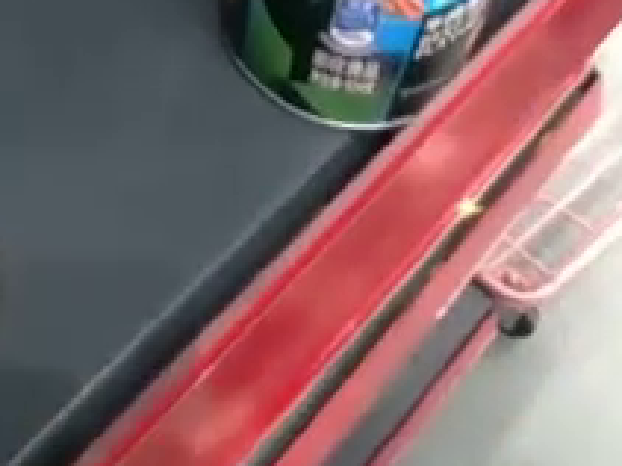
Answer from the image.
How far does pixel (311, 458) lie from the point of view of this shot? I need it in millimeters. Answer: Its depth is about 666 millimeters.
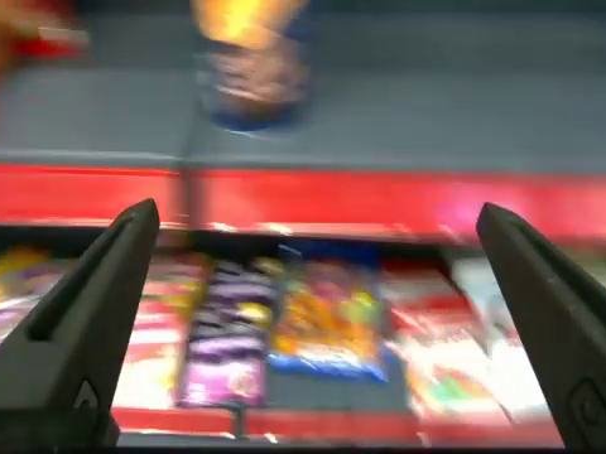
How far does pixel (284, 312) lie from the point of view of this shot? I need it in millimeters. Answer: Its depth is about 626 millimeters.
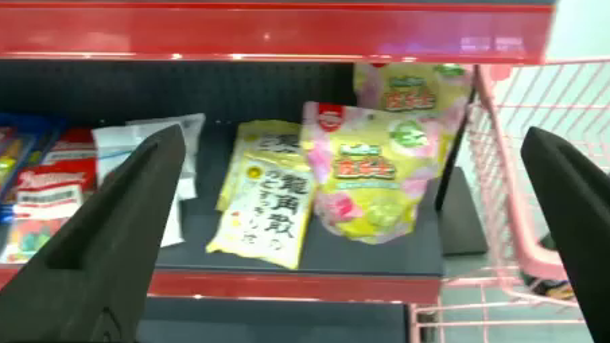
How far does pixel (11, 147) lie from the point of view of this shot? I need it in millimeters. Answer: Its depth is about 757 millimeters.
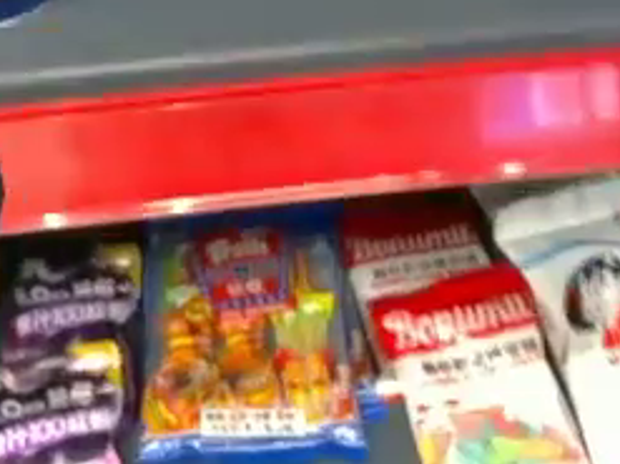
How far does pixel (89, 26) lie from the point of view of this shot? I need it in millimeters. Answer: Its depth is about 266 millimeters.
